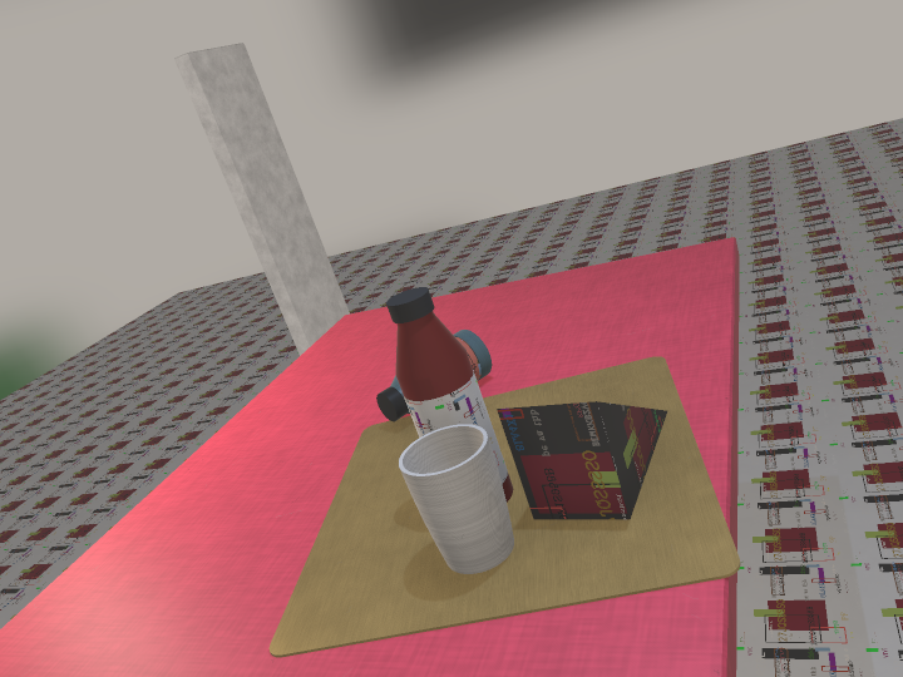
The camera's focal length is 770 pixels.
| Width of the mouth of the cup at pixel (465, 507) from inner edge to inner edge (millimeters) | 54 |
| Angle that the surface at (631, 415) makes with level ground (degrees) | 90 |
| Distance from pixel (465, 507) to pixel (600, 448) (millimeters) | 90 |
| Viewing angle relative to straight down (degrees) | 71 |
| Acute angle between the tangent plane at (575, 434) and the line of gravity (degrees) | 0 |
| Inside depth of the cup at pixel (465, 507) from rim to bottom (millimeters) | 71 |
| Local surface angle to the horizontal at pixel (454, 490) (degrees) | 88 |
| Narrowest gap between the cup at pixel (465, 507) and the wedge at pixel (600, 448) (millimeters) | 13 |
